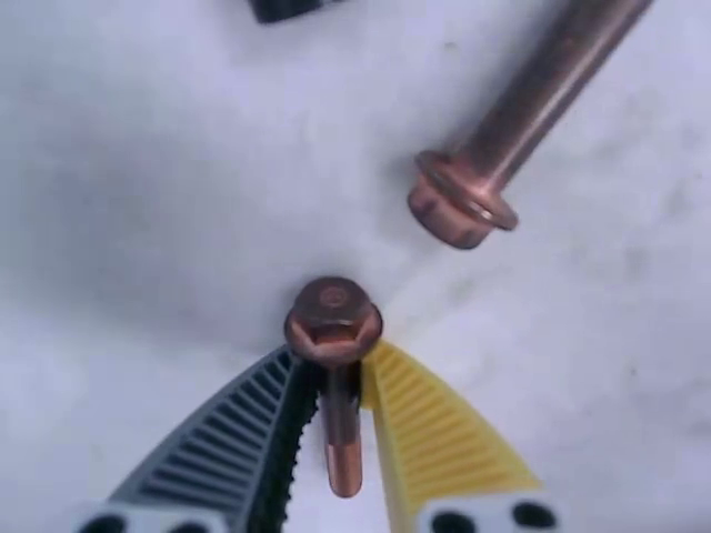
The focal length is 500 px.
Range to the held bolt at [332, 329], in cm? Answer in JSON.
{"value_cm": 10.0}
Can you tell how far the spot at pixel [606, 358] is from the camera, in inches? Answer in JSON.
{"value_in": 4.7}
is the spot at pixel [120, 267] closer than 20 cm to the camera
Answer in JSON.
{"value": true}
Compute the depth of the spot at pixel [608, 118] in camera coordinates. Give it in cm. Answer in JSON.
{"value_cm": 9.0}
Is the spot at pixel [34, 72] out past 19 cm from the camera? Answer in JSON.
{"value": false}
